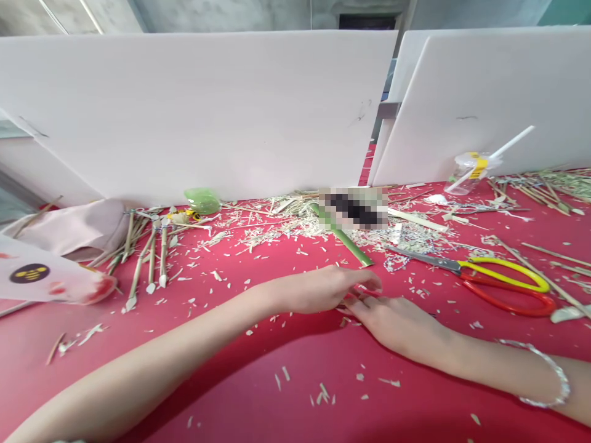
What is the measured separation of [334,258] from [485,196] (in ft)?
1.664

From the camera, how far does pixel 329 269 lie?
8.86 inches

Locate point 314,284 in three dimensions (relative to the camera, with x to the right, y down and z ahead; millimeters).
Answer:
(21, 88, 203)

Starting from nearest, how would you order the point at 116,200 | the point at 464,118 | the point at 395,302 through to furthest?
1. the point at 395,302
2. the point at 464,118
3. the point at 116,200

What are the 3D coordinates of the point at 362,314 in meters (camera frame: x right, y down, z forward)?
(0.080, 0.146, 0.228)

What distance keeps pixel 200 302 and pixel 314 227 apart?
270 millimetres

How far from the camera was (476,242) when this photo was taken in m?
0.364

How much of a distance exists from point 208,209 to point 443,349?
543mm

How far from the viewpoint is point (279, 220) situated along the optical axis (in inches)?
18.51

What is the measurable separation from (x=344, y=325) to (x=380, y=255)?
16.6 cm

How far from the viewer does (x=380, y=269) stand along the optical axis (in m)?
0.325

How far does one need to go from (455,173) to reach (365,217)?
360 mm

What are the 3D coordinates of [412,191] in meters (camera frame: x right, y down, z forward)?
(0.345, -0.117, 0.553)

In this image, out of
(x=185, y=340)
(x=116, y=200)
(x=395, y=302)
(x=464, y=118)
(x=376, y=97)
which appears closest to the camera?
(x=185, y=340)

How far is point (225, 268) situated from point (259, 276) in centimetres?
6.8

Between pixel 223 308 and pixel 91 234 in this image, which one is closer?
pixel 223 308

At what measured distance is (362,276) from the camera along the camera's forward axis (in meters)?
0.219

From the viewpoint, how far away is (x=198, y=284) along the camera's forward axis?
1.080 feet

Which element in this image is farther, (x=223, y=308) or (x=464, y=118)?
(x=464, y=118)

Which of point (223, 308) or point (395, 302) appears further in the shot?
point (395, 302)

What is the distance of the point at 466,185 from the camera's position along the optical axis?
1.707ft

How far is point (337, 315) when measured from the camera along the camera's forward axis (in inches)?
10.45

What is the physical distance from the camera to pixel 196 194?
484 mm
